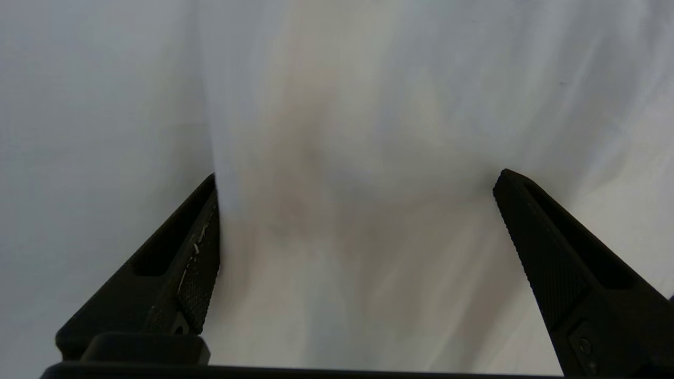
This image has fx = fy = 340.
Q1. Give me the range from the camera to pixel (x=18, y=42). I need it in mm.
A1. 115 millimetres

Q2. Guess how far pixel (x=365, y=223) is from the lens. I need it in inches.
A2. 5.3 inches

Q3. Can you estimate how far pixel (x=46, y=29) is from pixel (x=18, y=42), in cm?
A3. 0.9 centimetres

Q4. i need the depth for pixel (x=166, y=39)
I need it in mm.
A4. 125 millimetres

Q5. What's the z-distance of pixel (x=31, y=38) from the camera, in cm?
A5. 11.6 centimetres

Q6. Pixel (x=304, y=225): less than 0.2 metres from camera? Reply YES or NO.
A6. YES

